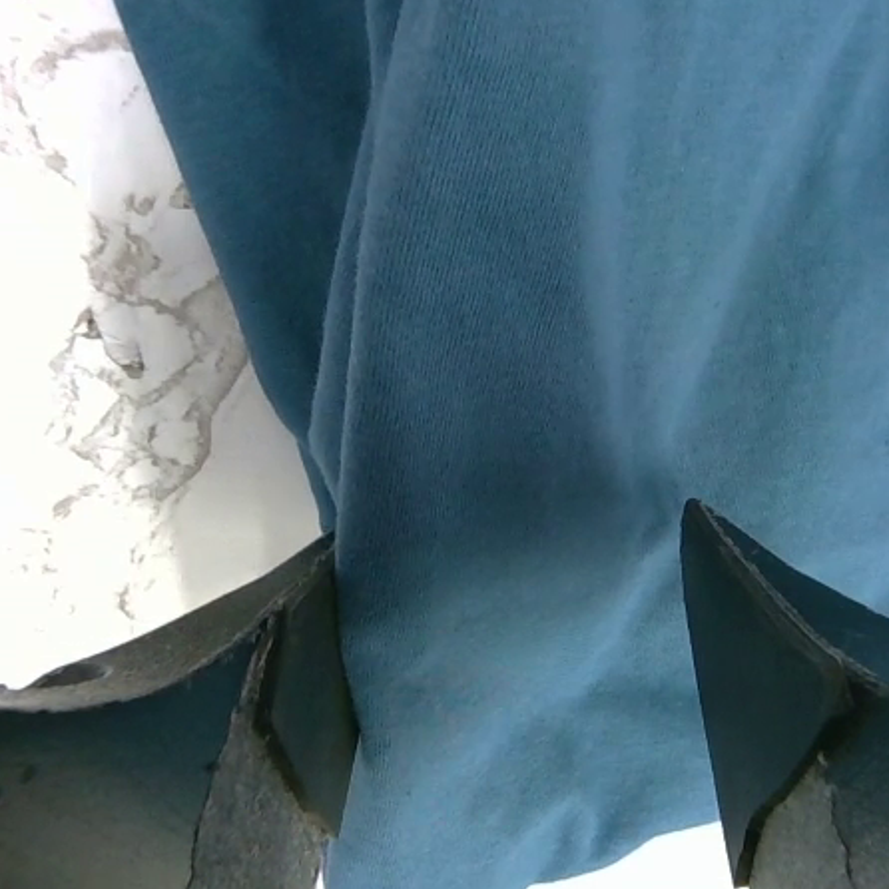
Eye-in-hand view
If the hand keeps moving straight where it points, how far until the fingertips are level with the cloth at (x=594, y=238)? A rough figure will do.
15 millimeters.
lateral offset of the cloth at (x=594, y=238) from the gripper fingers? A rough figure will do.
Right 10 millimeters.
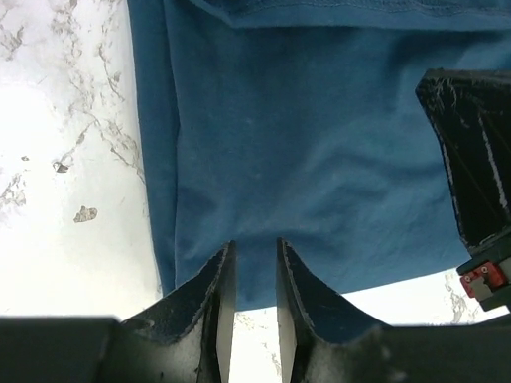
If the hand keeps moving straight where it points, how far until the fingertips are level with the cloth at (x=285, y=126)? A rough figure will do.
68 millimeters.
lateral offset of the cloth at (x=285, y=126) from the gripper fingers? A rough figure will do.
Right 15 millimeters.
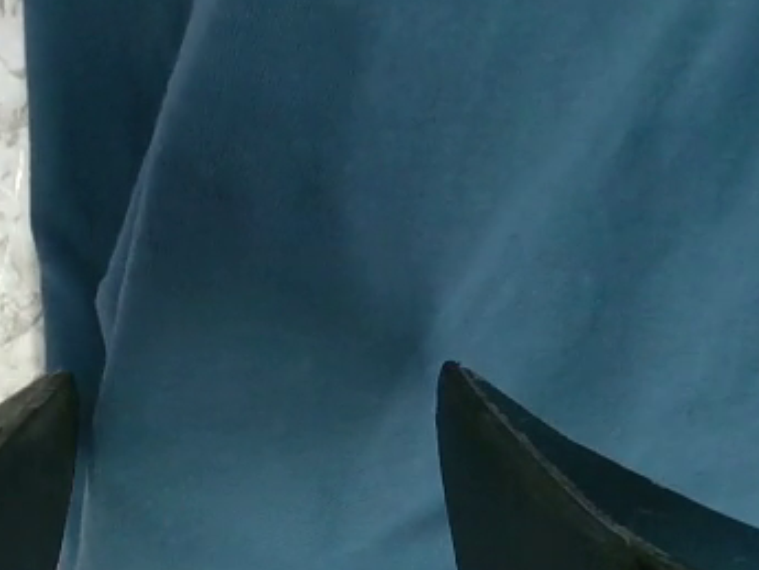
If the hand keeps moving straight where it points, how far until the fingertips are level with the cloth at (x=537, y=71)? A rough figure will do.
38 millimeters.
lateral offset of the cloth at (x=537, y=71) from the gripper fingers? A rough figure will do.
Right 47 millimeters.
